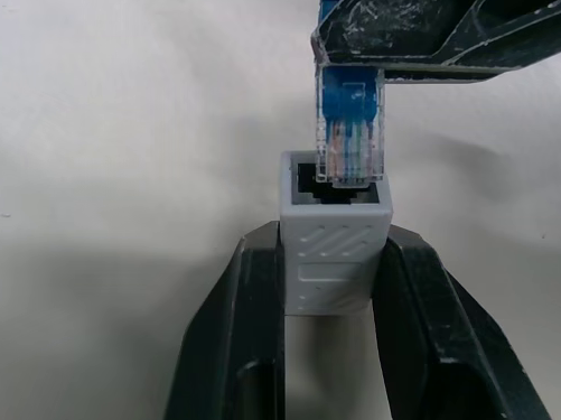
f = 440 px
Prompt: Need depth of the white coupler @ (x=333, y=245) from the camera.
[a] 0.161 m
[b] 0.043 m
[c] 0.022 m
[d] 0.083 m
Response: d

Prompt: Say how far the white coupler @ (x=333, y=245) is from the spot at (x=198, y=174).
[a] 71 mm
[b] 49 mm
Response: b

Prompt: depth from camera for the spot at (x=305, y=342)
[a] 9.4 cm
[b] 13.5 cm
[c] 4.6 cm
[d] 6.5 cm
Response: a

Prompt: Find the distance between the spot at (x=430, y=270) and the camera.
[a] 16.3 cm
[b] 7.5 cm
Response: b

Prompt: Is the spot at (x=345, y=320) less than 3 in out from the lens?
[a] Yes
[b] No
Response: b

